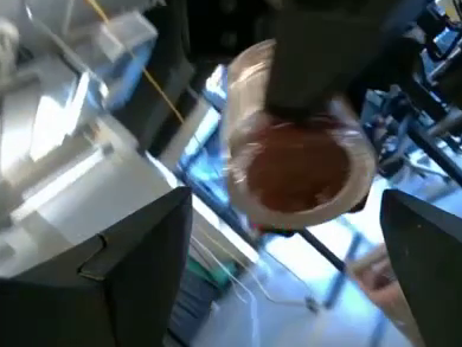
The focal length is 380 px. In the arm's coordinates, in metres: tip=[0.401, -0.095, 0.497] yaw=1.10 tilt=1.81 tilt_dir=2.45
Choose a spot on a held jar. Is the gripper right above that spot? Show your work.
Held jar: at (296, 162)
Spot straight below the gripper: (285, 204)
Gap right in the image ≈ 0.010 m
Gap up in the image ≈ -0.008 m (as if seen from straight overhead; perspective puts the point's pixel above the landing spot)
Image right, in the arm's axes = (cos(yaw), sin(yaw)) = (cos(1.10), sin(1.10)) = (0.454, 0.891)
Image up, in the arm's axes = (-sin(yaw), cos(yaw)) = (-0.891, 0.454)
Move = gap right × image right + gap up × image up = 0.010 × (0.454, 0.891) + (-0.008) × (-0.891, 0.454) = (0.012, 0.005) m
Goal = tip + move = (0.401, -0.095) + (0.012, 0.005) = (0.413, -0.090) m
Distance to move = √(0.012² + 0.005²) = 0.013 m
Lined up (within 0.02 m)? 0.013 < 0.02, so yes
